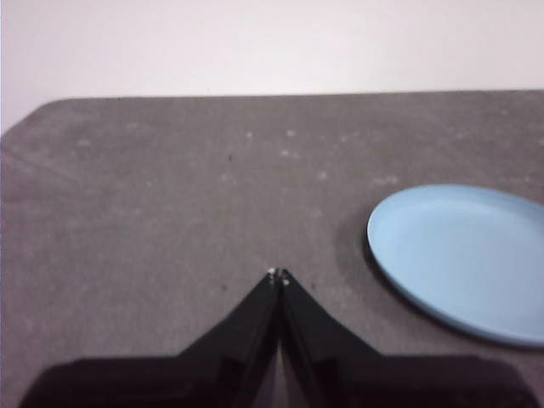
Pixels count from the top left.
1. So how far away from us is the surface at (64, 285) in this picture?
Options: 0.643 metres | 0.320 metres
0.320 metres
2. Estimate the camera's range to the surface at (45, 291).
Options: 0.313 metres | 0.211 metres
0.313 metres
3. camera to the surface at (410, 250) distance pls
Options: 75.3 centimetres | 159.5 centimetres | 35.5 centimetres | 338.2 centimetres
35.5 centimetres
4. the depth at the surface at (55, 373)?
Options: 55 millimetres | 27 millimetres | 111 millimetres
55 millimetres
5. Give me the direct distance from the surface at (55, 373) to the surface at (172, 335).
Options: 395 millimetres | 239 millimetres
239 millimetres
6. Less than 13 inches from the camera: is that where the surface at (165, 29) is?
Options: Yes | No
No
